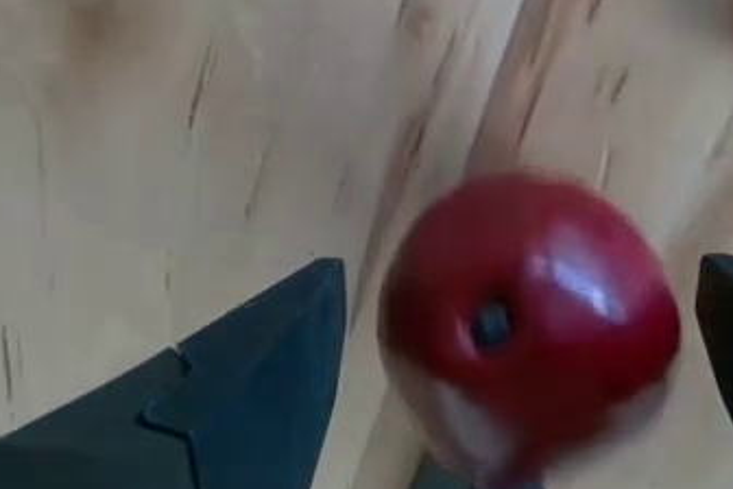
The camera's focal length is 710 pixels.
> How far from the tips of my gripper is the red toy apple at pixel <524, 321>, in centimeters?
About 1.6 centimeters.
